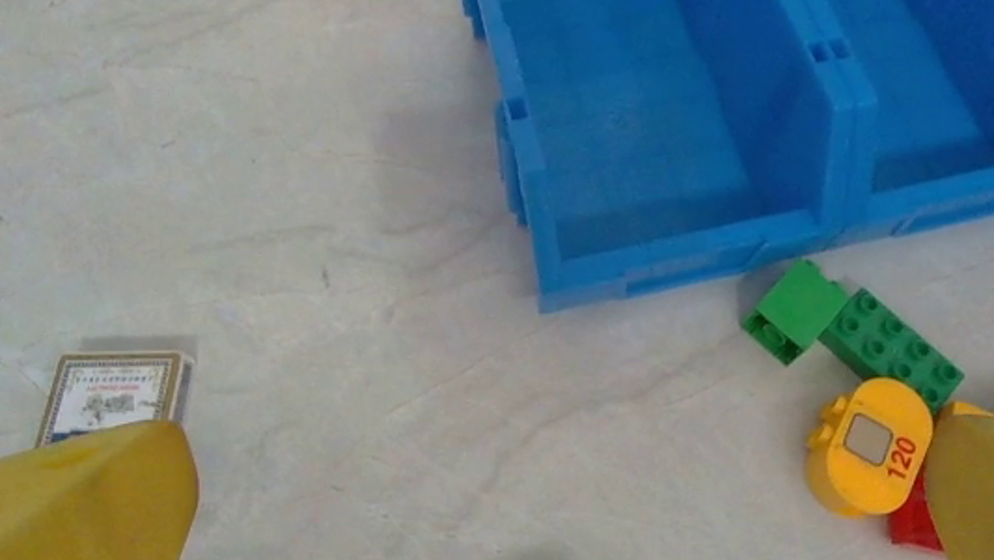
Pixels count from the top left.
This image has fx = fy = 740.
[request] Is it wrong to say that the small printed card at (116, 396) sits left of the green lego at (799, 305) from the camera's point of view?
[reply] no
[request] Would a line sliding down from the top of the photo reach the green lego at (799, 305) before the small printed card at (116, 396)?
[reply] yes
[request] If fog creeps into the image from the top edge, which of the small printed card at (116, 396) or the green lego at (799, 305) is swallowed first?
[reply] the green lego
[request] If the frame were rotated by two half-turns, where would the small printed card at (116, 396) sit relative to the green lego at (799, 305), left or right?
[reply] left
